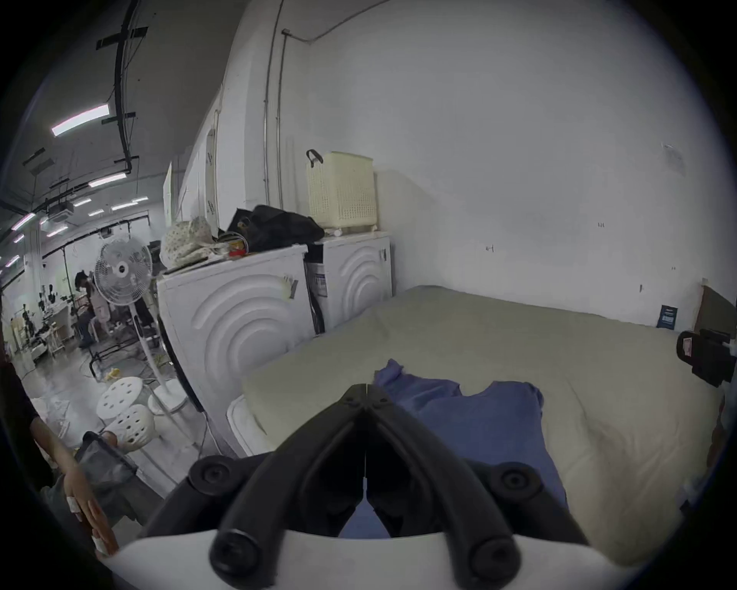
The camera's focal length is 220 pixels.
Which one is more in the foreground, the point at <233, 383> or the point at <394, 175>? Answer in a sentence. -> Comparing how far the point at <233, 383> and the point at <394, 175> are from the camera, the nearer is the point at <233, 383>.
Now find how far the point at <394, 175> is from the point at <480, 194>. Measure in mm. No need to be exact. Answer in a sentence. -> The actual distance between the point at <480, 194> and the point at <394, 175> is close to 569 mm.
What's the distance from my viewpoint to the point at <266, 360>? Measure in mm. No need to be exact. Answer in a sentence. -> The depth of the point at <266, 360> is 723 mm.
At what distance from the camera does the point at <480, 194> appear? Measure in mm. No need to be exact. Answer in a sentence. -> Seen from the camera, the point at <480, 194> lies at a depth of 1008 mm.
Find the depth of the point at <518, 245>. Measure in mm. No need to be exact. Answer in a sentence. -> The distance between the lens and the point at <518, 245> is 966 mm.
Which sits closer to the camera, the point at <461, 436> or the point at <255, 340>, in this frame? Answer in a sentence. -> Of the two, the point at <461, 436> and the point at <255, 340>, the one nearest the camera is the point at <461, 436>.
